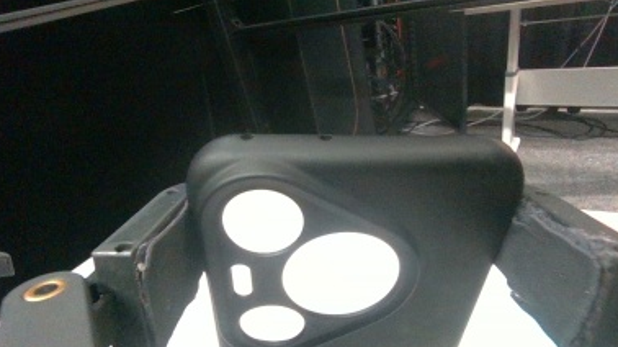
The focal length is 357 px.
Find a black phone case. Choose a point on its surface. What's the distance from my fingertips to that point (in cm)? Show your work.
Where the fingertips would meet: at (341, 201), depth ≈ 11.2 cm
Black phone case: at (352, 256), depth ≈ 8.3 cm
Forward = object depth - fingertip depth = 8.3 - 11.2 = -2.9 cm
Right of the fingertips ≈ 0.0 cm
Down from the fingertips ≈ 1.1 cm
Total distance = √(forward² + right² + down²) = √((-2.9)² + 0.0² + 1.1²) = 3.1 cm
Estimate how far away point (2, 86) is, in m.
0.902
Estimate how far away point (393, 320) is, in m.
0.091
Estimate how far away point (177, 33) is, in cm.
133.0
